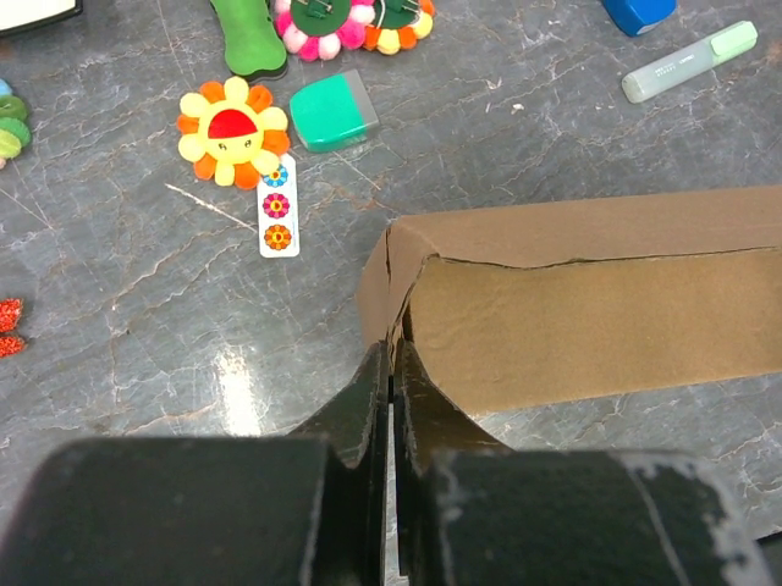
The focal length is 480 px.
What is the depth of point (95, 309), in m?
0.304
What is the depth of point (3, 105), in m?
0.295
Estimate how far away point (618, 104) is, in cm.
36.5
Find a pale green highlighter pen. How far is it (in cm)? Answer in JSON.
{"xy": [723, 45], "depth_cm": 36.3}
